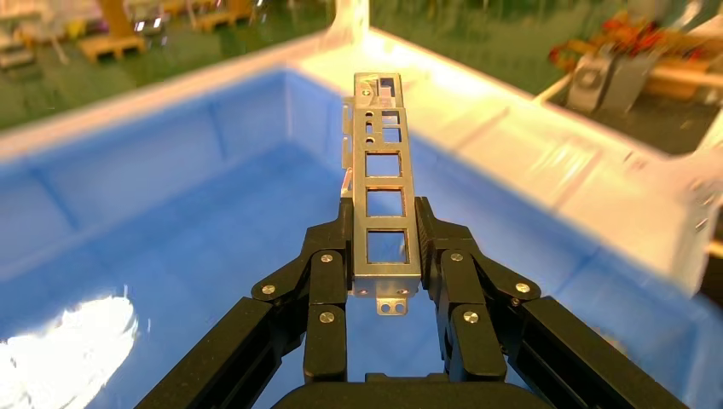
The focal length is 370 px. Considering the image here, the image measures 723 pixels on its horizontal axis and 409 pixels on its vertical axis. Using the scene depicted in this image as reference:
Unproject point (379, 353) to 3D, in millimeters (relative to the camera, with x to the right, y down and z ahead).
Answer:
(11, 89, 229)

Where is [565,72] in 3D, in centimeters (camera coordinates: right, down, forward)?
(65.6, -44.0, 118.9)

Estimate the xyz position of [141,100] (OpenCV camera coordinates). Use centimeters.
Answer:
(-22.8, -11.1, 37.9)

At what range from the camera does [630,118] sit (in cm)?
113.3

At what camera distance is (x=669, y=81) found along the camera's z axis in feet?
4.015

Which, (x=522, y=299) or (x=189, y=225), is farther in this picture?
(x=189, y=225)

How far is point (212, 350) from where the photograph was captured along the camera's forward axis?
0.084m

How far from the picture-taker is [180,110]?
0.901 feet

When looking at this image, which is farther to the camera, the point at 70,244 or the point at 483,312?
the point at 70,244

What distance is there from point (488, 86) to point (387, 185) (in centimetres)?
38.9

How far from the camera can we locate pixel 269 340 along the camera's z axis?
10.0cm

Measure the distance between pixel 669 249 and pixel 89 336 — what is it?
43.8 centimetres

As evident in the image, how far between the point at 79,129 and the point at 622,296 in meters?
0.447

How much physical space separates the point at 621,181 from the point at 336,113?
0.301 m

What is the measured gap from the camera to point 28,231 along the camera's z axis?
9.49 inches

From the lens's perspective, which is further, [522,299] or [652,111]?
[652,111]

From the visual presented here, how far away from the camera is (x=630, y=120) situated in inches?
44.38

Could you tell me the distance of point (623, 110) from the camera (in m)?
1.175

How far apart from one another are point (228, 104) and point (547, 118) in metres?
0.364

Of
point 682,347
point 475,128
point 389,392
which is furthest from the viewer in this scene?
point 475,128

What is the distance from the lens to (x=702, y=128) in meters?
1.095

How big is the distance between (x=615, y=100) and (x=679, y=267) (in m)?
1.099

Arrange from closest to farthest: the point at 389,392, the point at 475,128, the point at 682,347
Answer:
1. the point at 389,392
2. the point at 682,347
3. the point at 475,128
